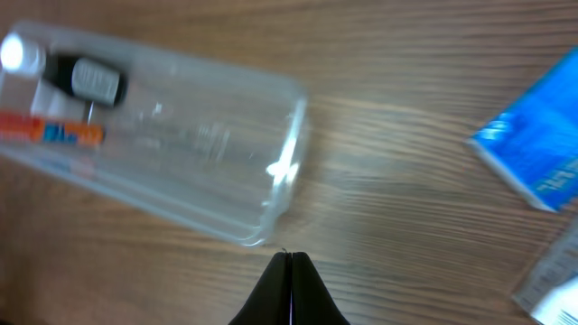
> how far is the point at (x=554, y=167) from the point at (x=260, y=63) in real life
28.5 centimeters
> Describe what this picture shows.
A clear plastic container holding a dark bottle with a white cap and an orange and blue item sits on a brown wood-look surface, with a shiny blue item and a greyish, shiny item at the right edge and a black pointed gripper tip at the bottom.
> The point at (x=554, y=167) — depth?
22.9 centimeters
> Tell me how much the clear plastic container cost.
I can't tell what the container cost from a photo.
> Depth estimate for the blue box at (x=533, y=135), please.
23.3 centimeters
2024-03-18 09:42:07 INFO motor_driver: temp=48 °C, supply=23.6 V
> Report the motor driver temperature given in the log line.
The motor driver temperature is 48 °C.
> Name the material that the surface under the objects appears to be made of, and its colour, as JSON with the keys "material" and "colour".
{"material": "wood", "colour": "brown"}
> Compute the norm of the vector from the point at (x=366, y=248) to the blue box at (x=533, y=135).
17.1 centimeters
